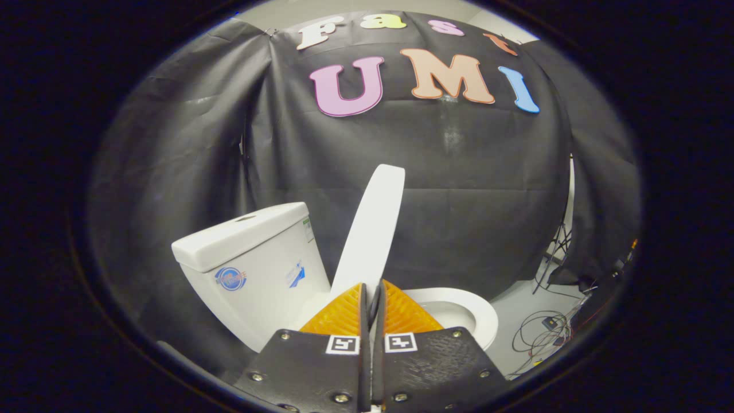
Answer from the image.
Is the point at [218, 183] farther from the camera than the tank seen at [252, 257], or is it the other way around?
the point at [218, 183]
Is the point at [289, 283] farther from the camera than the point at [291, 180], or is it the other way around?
the point at [291, 180]
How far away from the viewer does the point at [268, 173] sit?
64.6cm
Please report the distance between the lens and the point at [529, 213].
60.7cm
